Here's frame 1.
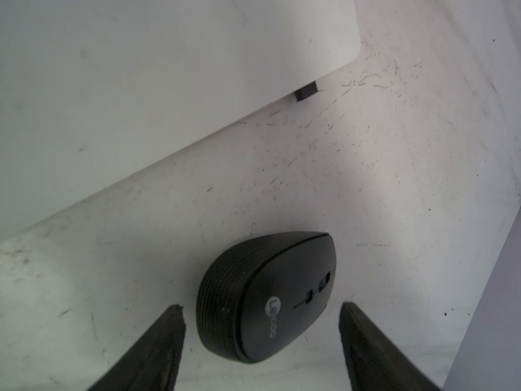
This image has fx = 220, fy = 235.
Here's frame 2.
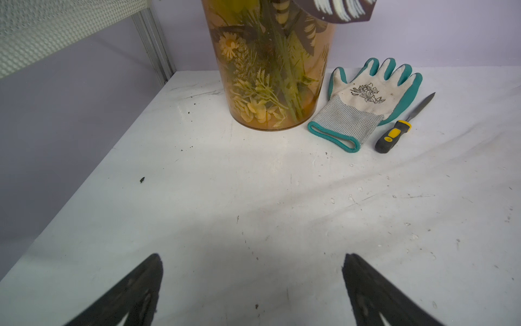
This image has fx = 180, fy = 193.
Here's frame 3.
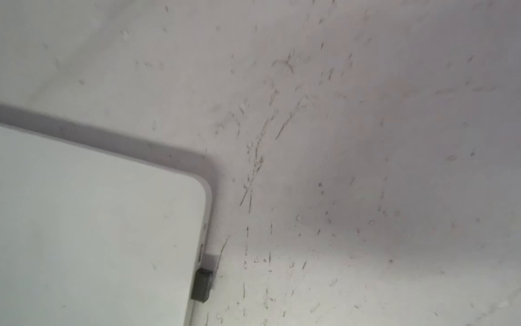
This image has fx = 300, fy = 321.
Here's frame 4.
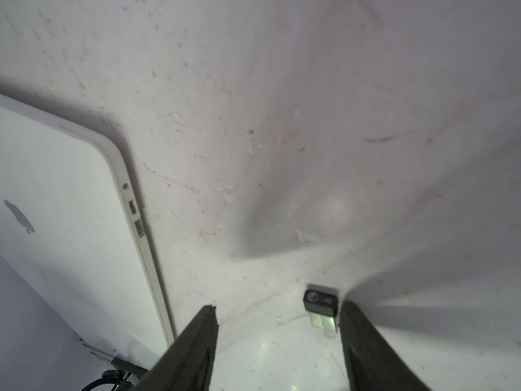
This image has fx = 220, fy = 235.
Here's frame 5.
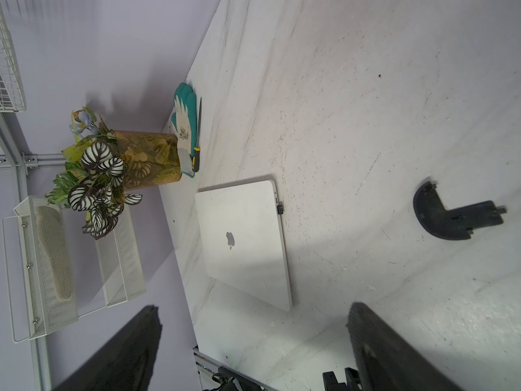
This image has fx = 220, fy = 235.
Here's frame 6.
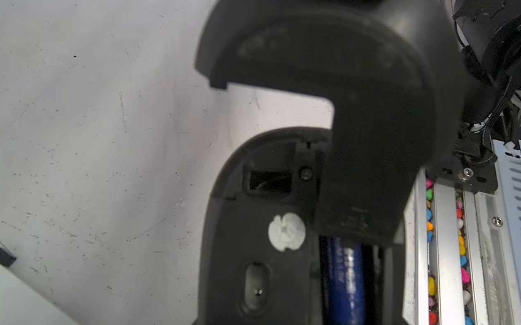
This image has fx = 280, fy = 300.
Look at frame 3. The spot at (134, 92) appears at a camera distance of 17.1 centimetres.
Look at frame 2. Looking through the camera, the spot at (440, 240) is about 15.3 centimetres away.
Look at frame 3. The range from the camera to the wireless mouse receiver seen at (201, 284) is 15.0 centimetres.
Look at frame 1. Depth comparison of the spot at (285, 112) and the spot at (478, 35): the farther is the spot at (478, 35).
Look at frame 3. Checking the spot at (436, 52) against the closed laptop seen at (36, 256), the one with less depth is the spot at (436, 52).
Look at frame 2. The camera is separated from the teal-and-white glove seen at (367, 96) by 26.9 centimetres.
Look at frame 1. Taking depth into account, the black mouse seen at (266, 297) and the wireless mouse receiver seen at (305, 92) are 10.7 centimetres apart.
